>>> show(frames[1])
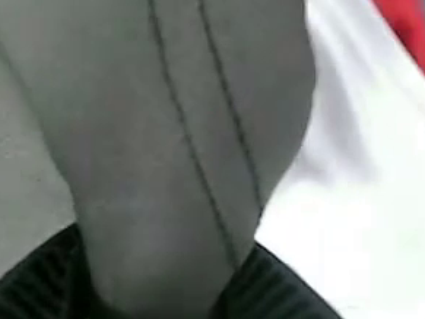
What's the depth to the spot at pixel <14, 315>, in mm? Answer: 101 millimetres
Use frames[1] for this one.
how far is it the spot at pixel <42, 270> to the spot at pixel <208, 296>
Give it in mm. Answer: 29 millimetres
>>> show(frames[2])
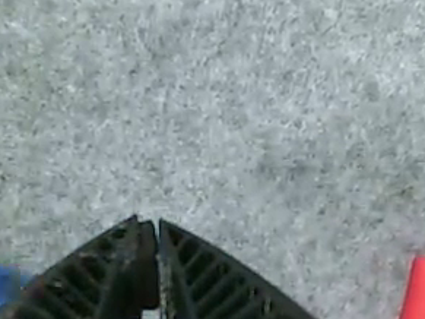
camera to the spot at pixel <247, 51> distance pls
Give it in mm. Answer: 156 millimetres
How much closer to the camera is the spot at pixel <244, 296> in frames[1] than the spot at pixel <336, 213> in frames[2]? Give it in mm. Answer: 48 millimetres
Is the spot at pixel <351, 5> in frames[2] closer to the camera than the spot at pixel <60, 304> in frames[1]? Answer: No
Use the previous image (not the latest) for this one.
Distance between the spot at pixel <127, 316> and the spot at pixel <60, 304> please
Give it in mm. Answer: 17 millimetres
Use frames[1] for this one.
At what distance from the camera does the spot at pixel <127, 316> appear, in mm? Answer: 119 millimetres
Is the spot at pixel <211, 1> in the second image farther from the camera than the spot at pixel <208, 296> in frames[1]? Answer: Yes
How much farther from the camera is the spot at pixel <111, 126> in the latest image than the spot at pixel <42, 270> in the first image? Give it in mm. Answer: 44 millimetres
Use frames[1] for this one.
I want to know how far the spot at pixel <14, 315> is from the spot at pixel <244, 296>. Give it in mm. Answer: 37 millimetres
